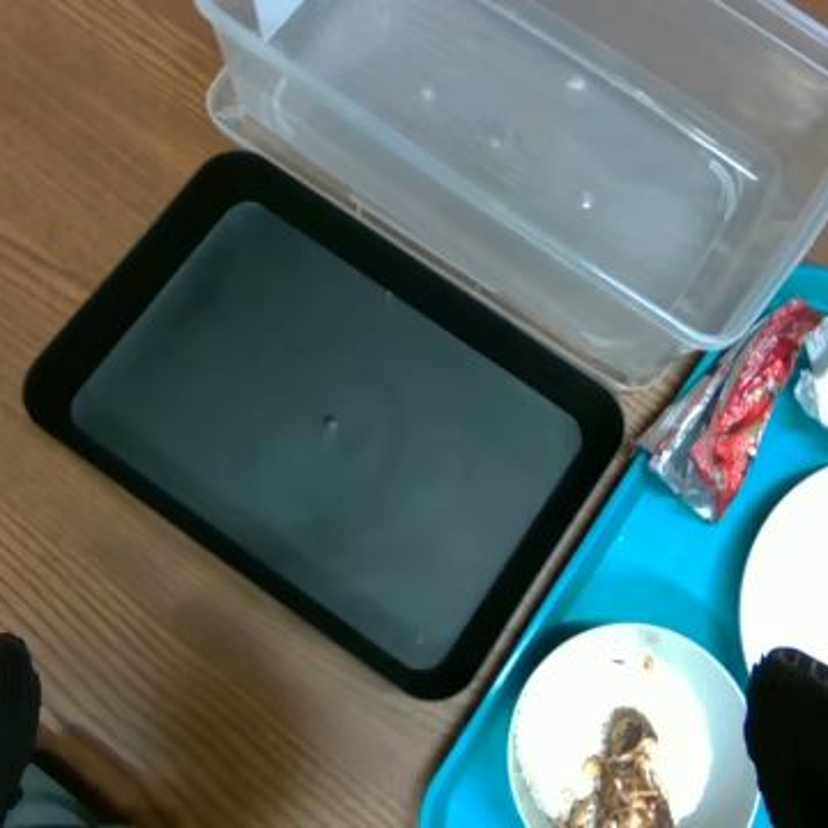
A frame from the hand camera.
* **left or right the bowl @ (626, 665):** right
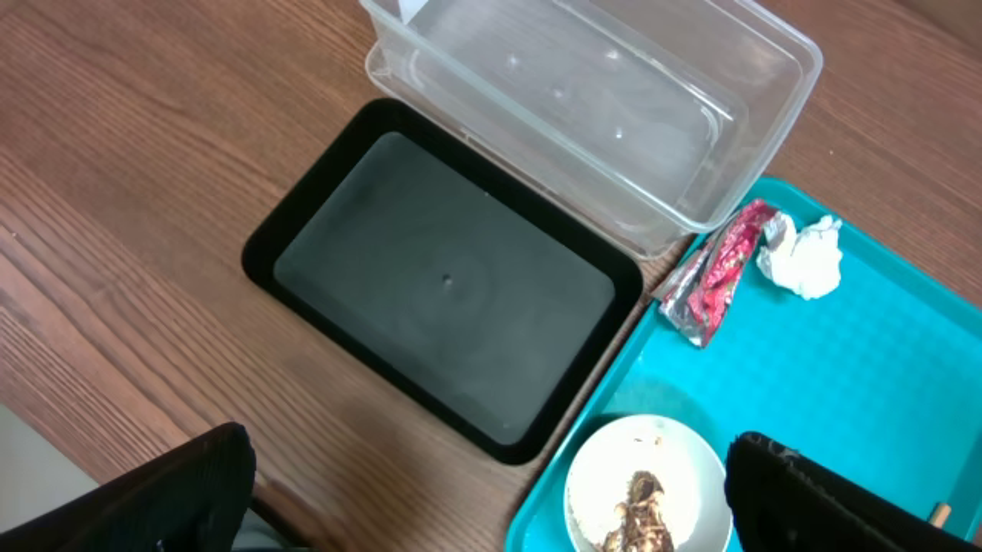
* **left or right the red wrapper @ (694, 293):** right
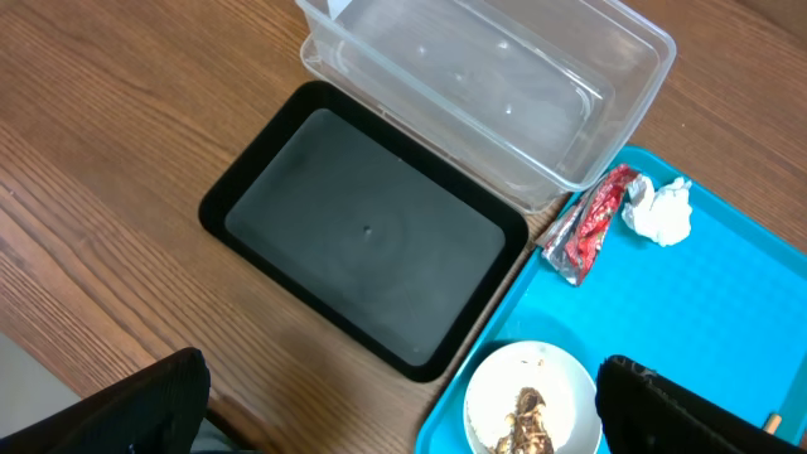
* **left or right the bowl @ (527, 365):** right
